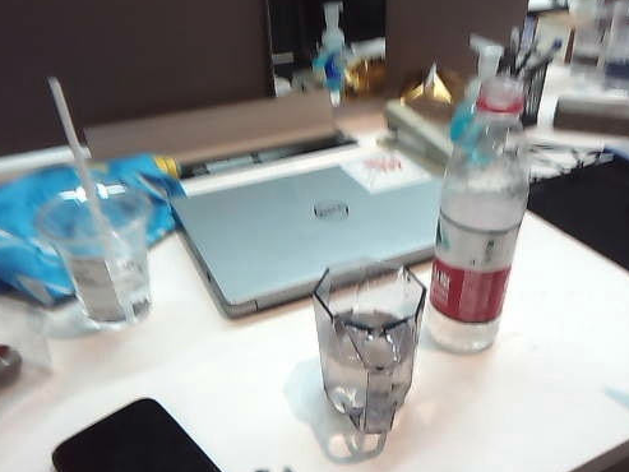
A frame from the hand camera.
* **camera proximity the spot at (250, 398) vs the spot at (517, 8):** The spot at (250, 398)
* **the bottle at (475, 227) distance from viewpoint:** 0.429 m
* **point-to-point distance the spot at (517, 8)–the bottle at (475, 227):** 0.779 m
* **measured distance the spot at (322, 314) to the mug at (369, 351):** 0.045 m
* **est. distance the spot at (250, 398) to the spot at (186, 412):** 0.050 m
